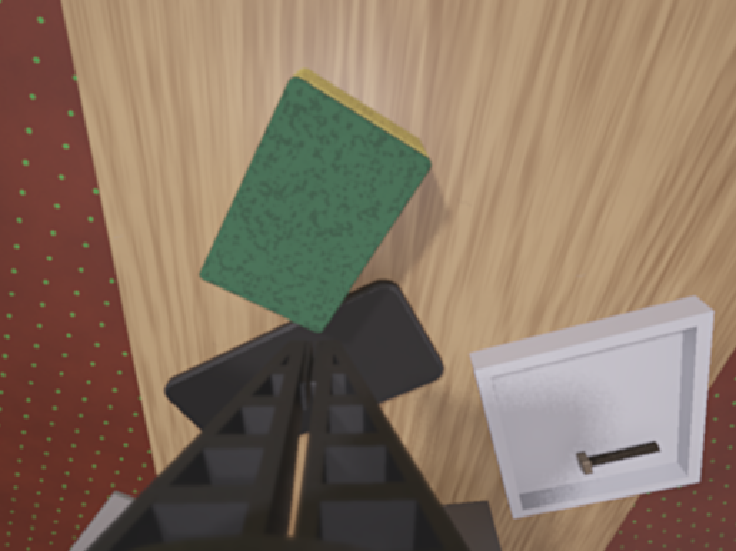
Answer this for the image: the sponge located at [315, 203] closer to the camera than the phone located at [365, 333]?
yes
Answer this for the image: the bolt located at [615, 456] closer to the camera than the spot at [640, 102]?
no
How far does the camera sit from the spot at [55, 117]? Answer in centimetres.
20.6 cm
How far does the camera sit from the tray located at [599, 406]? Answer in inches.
11.5 in
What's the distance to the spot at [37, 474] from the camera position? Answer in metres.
0.320 m
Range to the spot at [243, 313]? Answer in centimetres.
25.7 cm
